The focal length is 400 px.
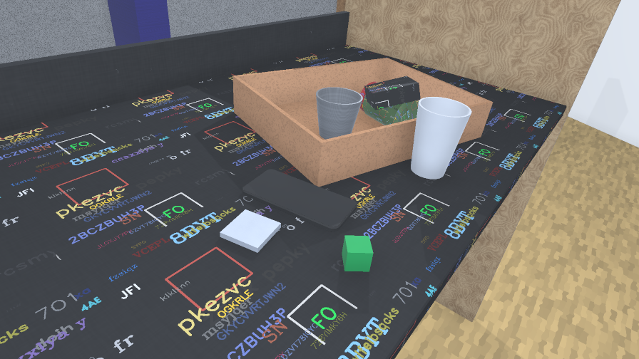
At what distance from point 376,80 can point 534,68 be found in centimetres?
41.9

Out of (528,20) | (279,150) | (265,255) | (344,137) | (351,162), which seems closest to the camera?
(265,255)

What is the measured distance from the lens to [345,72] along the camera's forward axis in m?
0.898

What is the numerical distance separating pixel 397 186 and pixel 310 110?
0.302 m

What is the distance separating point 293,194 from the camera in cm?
55.8

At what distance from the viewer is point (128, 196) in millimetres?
534

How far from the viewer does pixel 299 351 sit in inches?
14.33

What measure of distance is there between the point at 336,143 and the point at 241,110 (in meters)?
0.271

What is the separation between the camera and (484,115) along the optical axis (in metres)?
0.764

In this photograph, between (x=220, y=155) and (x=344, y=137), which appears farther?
(x=220, y=155)

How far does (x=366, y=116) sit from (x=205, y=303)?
1.786 ft

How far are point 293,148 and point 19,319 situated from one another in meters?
0.394

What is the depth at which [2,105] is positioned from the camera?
633mm

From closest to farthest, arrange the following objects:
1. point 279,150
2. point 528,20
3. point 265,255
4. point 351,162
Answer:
point 265,255
point 351,162
point 279,150
point 528,20

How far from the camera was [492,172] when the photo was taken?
681 millimetres

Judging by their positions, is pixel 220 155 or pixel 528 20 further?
pixel 528 20

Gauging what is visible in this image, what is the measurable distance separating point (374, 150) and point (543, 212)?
185.7cm

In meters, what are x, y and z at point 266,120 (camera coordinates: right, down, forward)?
(-0.091, -0.102, 0.681)

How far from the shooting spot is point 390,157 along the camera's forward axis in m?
0.660

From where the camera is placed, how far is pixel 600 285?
1.682m

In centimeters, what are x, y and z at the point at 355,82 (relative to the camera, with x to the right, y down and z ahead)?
(8.5, -22.7, 93.1)

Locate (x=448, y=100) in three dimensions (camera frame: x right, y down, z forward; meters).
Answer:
(0.207, -0.126, 0.635)
